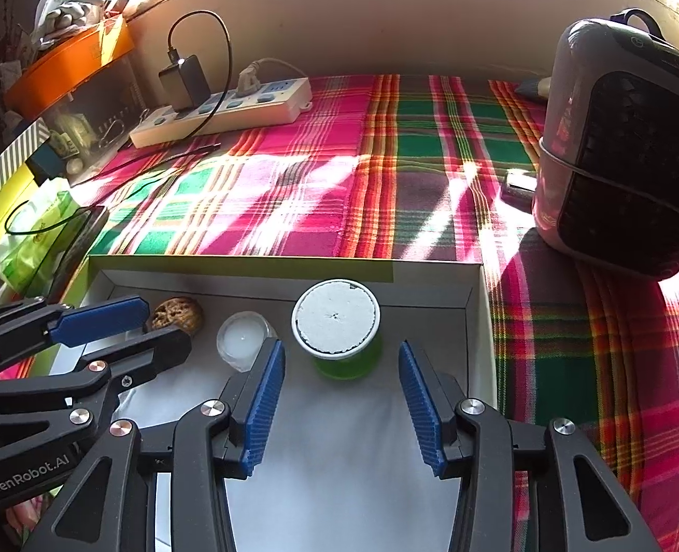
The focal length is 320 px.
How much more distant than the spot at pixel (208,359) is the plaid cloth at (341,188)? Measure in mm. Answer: 64 mm, approximately.
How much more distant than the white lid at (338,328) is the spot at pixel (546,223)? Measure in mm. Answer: 29 mm, approximately.
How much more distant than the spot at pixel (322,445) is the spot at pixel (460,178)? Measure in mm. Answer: 85 mm, approximately.
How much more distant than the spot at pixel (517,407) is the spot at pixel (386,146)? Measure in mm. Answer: 128 mm, approximately.
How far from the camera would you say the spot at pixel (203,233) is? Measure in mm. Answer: 211 mm.
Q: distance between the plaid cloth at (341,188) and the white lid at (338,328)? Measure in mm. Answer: I get 127 mm.
